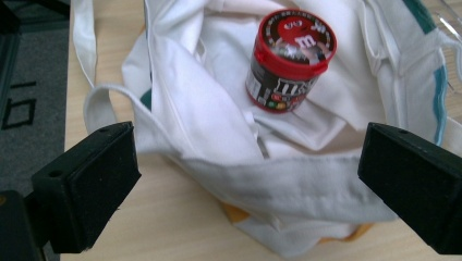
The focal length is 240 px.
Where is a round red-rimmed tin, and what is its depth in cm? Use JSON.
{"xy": [295, 40], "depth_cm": 18.3}
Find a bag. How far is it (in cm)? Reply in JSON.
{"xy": [274, 161], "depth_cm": 12.7}
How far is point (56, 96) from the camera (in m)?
1.033
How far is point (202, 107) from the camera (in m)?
0.179
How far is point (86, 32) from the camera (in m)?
0.283
